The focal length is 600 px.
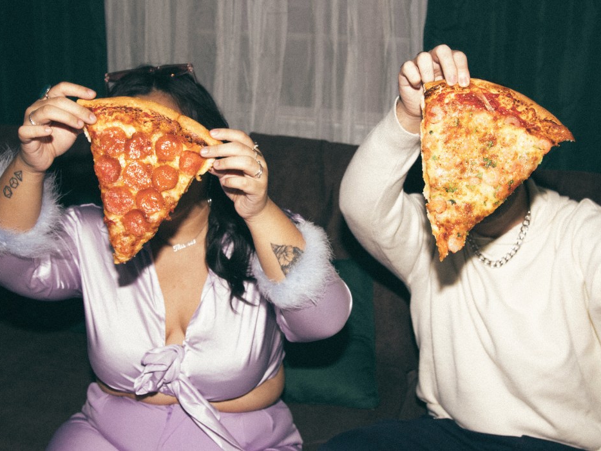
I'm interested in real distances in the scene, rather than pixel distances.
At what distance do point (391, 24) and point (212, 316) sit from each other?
84.3 inches

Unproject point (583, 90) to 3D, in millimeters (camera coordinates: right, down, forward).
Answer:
(1421, -678, 2936)

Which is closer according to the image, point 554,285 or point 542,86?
point 554,285

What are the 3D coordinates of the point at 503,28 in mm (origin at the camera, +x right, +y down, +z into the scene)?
(1030, -1003, 2985)

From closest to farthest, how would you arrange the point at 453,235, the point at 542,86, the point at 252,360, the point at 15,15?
the point at 453,235
the point at 252,360
the point at 542,86
the point at 15,15

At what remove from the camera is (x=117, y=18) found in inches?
151

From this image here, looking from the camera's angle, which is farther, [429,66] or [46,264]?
[46,264]

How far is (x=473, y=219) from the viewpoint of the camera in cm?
155

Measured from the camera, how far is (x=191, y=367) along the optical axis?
182cm

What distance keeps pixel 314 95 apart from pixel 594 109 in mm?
1541

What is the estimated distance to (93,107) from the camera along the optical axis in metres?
1.72

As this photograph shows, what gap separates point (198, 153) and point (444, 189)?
68cm

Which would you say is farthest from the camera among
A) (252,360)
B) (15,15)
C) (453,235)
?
(15,15)

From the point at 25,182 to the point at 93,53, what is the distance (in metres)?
2.46

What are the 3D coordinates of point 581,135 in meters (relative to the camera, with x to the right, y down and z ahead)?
(1.44, -0.46, 3.00)

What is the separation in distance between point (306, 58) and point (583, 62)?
153 cm

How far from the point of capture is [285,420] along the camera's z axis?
201cm

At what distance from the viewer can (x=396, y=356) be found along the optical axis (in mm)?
2604

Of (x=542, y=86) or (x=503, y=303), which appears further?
(x=542, y=86)

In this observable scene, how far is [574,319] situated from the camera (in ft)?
5.66

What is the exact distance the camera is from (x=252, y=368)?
1854 mm

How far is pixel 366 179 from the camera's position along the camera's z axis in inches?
70.6

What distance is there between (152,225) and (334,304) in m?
0.58
